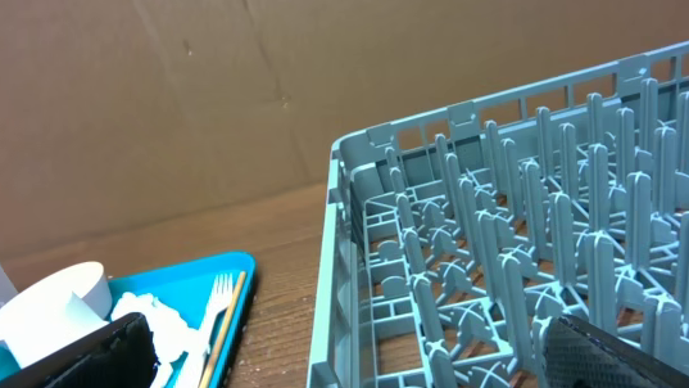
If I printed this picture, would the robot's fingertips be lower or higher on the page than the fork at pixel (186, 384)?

higher

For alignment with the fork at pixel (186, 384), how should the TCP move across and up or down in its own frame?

13.4 cm to the left, 21.8 cm down

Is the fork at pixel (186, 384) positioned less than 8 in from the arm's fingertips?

no

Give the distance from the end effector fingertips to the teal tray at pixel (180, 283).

45.0 cm

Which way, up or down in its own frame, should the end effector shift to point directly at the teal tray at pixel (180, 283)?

down

